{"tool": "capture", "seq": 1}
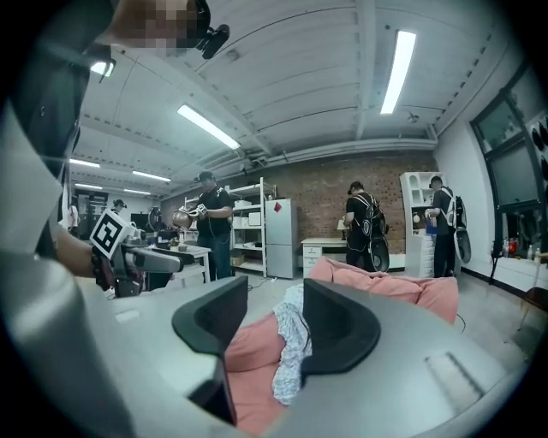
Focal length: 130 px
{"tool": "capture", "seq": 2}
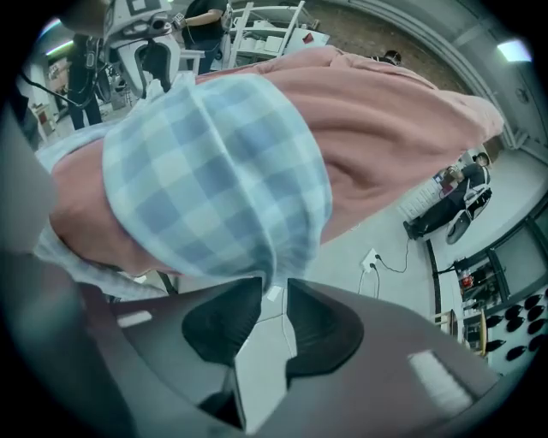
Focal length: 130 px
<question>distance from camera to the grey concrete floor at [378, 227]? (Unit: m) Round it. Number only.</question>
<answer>1.1</answer>
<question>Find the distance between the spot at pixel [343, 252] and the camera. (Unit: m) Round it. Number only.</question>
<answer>0.8</answer>
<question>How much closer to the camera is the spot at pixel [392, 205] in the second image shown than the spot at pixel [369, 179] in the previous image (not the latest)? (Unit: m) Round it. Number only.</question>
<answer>0.6</answer>
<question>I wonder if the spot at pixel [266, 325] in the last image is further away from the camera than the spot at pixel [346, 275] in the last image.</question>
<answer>No</answer>
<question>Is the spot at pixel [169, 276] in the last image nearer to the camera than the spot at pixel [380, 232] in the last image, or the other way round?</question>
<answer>spot at pixel [169, 276] in the last image</answer>
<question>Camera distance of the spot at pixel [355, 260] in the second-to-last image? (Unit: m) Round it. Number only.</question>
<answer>1.4</answer>
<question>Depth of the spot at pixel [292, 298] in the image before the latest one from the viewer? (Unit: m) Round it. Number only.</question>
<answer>0.5</answer>
